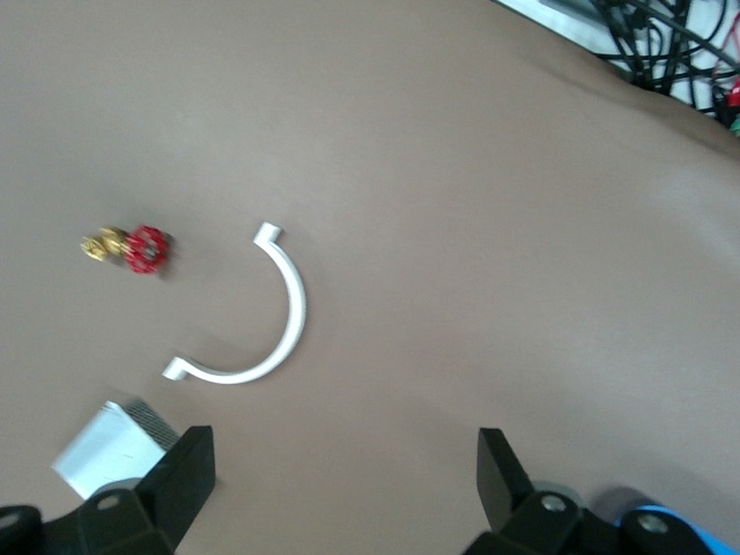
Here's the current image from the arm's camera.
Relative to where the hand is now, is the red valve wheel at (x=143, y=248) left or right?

Left, that's it.

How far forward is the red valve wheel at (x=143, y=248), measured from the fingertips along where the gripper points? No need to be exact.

Close to 30 cm.

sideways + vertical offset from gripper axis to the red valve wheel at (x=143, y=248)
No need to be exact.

You'd move 23 cm left and 7 cm up.

